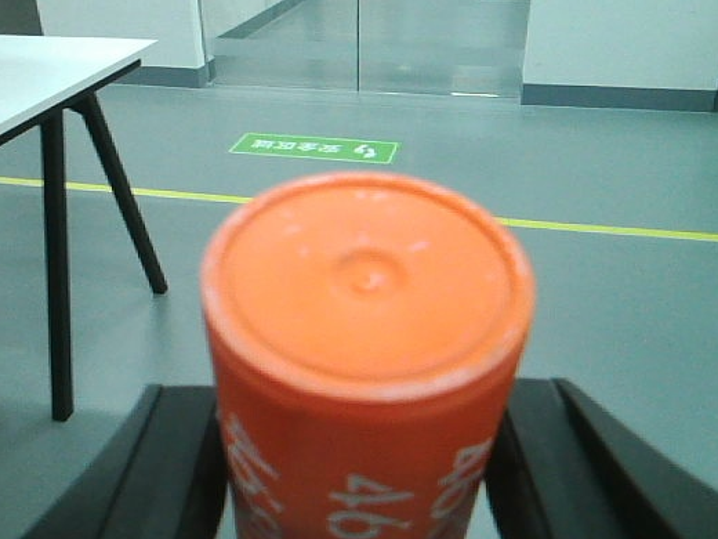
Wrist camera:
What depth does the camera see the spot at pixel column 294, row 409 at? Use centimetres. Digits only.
7.8
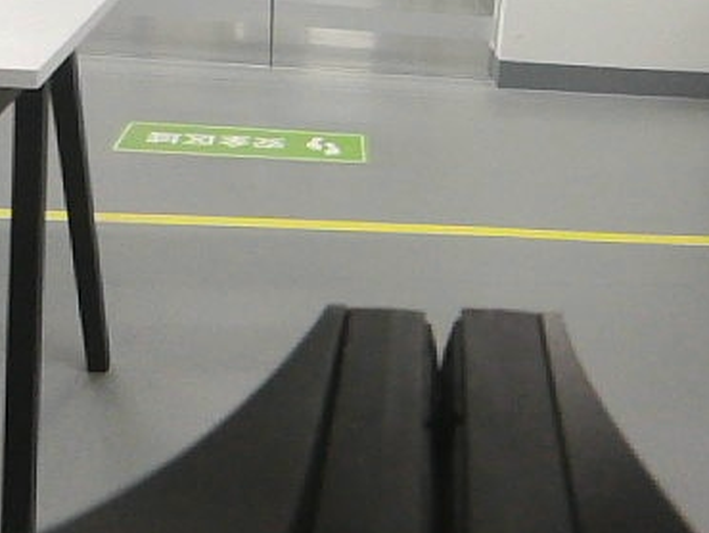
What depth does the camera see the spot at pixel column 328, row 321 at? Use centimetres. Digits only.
11.0
